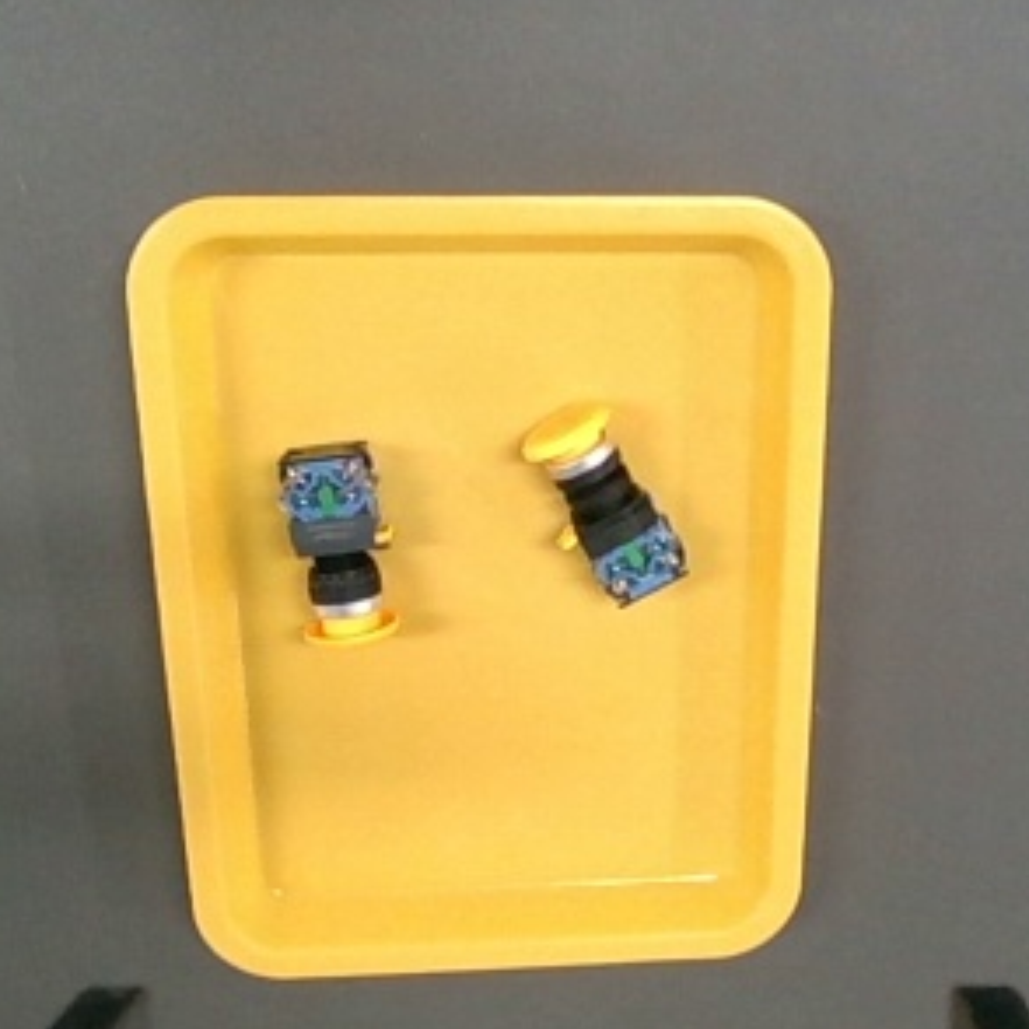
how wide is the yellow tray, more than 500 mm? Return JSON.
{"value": false}

